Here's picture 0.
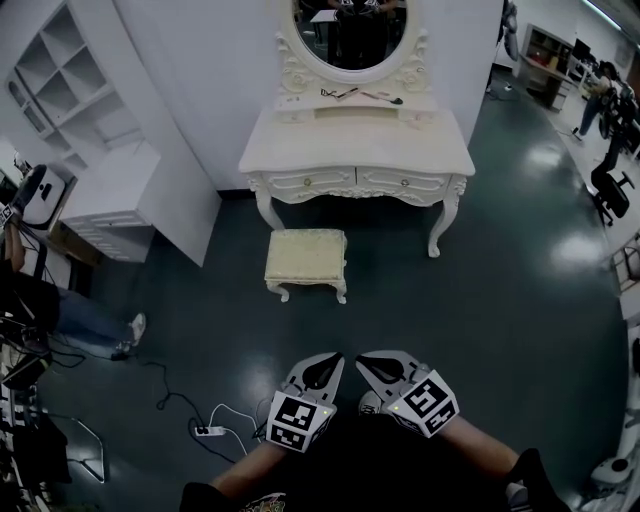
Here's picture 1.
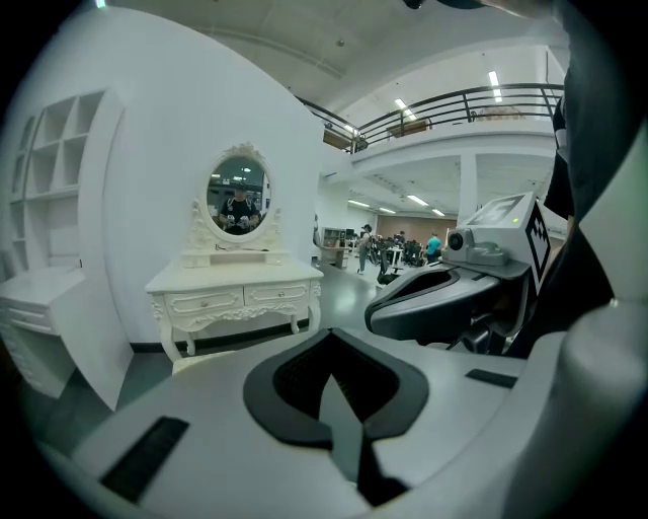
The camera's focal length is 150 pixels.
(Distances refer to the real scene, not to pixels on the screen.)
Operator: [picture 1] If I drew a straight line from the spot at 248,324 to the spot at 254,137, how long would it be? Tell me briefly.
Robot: Somewhere around 145.4cm.
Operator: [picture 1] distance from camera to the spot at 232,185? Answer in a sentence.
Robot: It's 76.5cm away.
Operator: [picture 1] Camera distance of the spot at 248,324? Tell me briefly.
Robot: Looks like 125.7cm.
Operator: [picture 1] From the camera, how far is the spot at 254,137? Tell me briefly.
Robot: About 72.3cm.
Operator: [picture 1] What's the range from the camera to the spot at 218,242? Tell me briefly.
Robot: Roughly 78.2cm.
